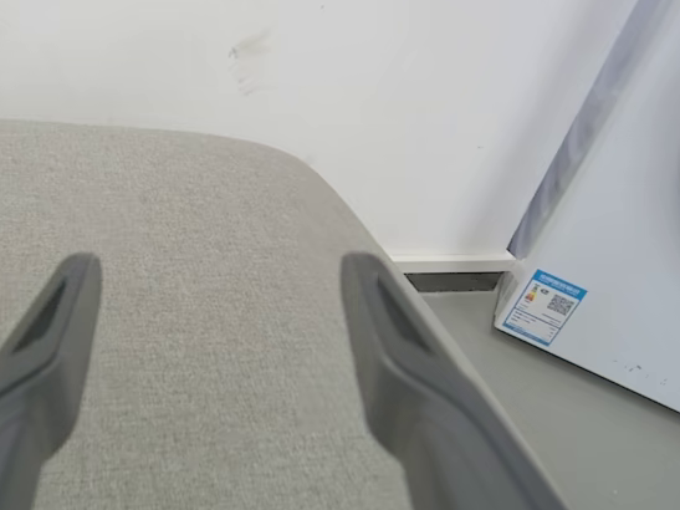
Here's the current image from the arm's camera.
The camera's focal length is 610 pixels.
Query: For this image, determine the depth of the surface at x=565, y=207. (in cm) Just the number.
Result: 84.8
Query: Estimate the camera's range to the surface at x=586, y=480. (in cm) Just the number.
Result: 77.6
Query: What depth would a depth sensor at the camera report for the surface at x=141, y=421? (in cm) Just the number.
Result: 23.8
